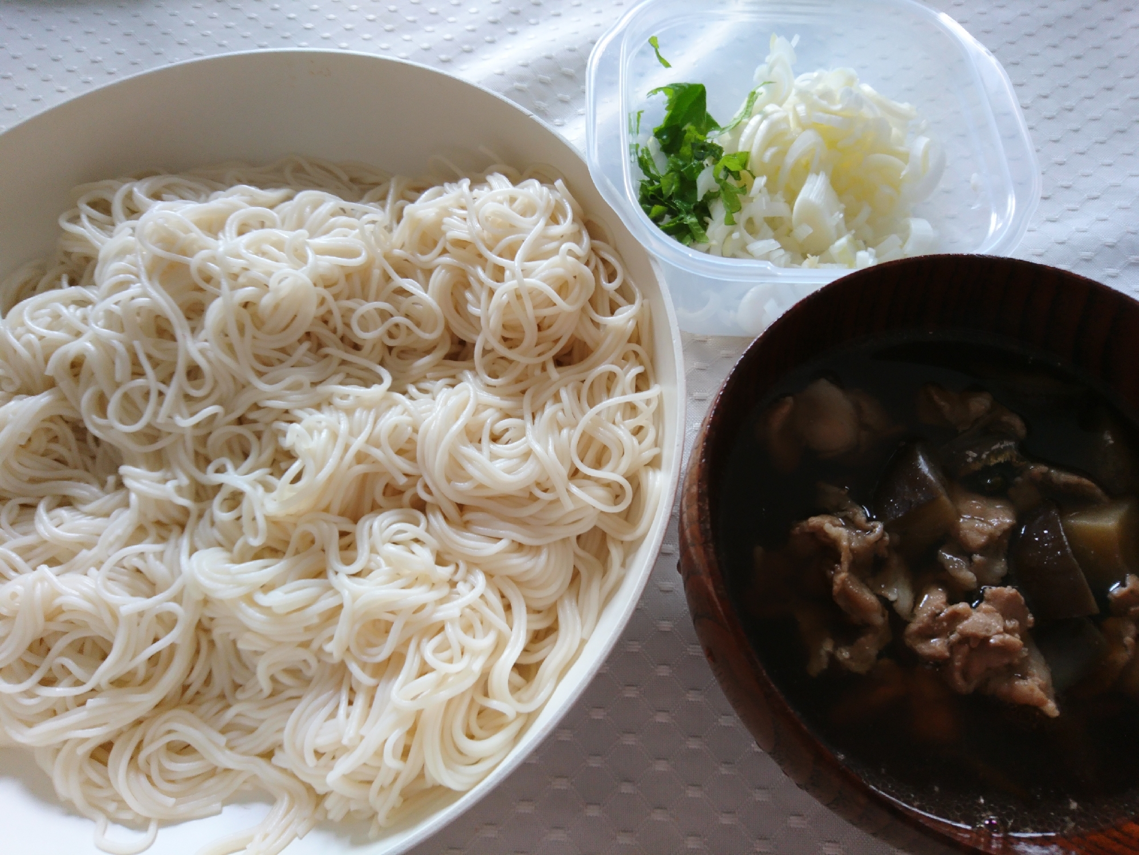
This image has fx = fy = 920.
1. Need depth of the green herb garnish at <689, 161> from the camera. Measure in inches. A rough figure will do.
10 inches
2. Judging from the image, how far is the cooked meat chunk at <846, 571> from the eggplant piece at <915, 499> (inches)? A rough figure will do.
1 inch
